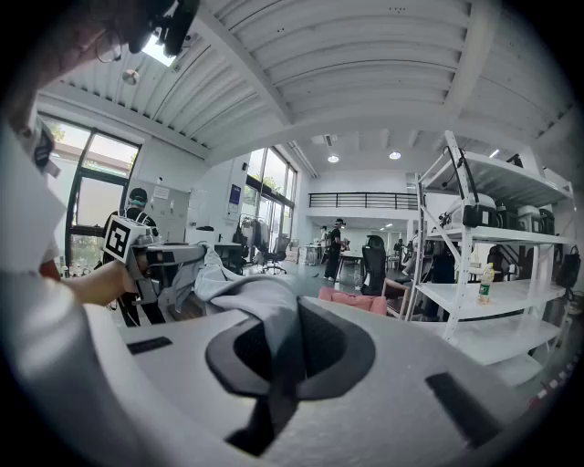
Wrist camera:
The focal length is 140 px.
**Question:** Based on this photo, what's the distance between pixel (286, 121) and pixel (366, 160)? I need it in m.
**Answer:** 6.74

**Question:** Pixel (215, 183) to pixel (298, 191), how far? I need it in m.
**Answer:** 4.48

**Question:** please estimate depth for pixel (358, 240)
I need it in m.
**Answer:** 7.47

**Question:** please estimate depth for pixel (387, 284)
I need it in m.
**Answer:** 1.22

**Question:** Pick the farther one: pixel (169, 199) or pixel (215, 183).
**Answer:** pixel (215, 183)

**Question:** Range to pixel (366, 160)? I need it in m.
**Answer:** 6.36

